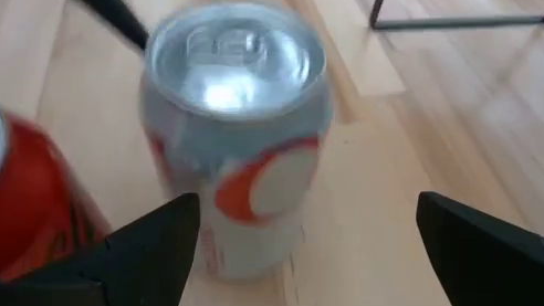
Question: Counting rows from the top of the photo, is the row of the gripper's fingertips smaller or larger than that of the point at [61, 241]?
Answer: Smaller

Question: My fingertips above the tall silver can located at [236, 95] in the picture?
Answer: No

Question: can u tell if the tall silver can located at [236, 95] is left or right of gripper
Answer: left

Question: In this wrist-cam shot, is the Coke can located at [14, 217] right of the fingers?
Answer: No

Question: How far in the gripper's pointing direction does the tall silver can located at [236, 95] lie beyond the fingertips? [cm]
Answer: 0.9

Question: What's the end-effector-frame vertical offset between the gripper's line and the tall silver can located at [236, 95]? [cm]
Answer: up 3.1

